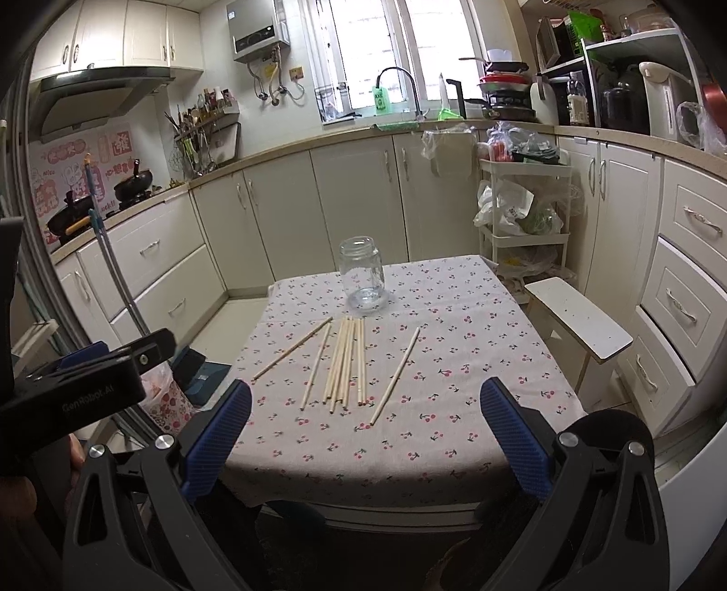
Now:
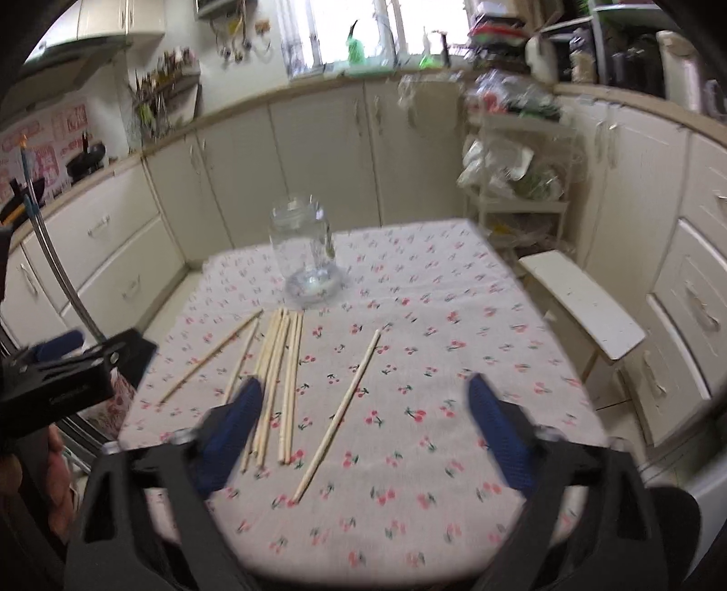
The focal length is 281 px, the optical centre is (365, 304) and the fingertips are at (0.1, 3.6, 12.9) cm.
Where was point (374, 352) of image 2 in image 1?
[416, 340]
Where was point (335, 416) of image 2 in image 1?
[393, 376]
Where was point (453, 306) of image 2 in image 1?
[468, 312]
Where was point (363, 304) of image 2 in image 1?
[406, 313]
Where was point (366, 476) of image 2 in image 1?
[416, 407]
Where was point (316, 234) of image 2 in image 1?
[370, 265]
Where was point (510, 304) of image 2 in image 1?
[508, 310]
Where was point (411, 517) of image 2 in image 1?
[446, 428]
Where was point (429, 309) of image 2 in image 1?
[452, 315]
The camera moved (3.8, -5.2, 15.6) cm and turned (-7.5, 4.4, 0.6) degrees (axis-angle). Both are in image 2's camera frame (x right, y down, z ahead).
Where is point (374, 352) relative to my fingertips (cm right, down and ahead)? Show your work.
Same point in image 1: (416, 340)
Lens distortion: small
Without the rotation = (416, 340) rotated by (7.5, -4.4, -0.6) degrees = (394, 302)
Parallax in y = 302 - 352 = -50 px
Pixels from centre = 302 - 304 = -2 px
Depth = (focal length * move down - pixels from centre * move ahead) / parallax = (281 * (-5.2) - (-2) * 15.6) / (-50) = (-1461.2 - (-31.2)) / (-50) = -1430 / (-50) = 28.6 cm
Right of the camera = (x - centre x) * depth / focal length = (374 - 365) * 28.6 / 281 = 0.9 cm
Down from the camera = (y - centre y) * depth / focal length = (352 - 304) * 28.6 / 281 = 4.9 cm
Offset = (right, down, depth) - fingertips = (0.9, 4.9, 28.6) - (0.1, 3.6, 12.9) = (0.8, 1.3, 15.7) cm
If I closed now, would that point be between the fingertips? no
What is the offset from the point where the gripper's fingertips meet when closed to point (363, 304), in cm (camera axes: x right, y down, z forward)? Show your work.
Same point in image 1: (406, 313)
Lens distortion: small
Without the rotation = (406, 313) rotated by (7.5, -4.4, -0.6) degrees = (384, 276)
Parallax in y = 276 - 304 = -28 px
Pixels from centre = 276 - 304 = -28 px
Depth = (focal length * move down - pixels from centre * move ahead) / parallax = (281 * (-5.2) - (-28) * 15.6) / (-28) = (-1461.2 - (-436.8)) / (-28) = -1024.4 / (-28) = 36.6 cm
Right of the camera = (x - centre x) * depth / focal length = (363 - 365) * 36.6 / 281 = -0.3 cm
Down from the camera = (y - centre y) * depth / focal length = (304 - 304) * 36.6 / 281 = 0.0 cm
Offset = (right, down, depth) - fingertips = (-0.3, 0.0, 36.6) - (0.1, 3.6, 12.9) = (-0.4, -3.6, 23.7) cm
If I closed now, would that point be between the fingertips? no
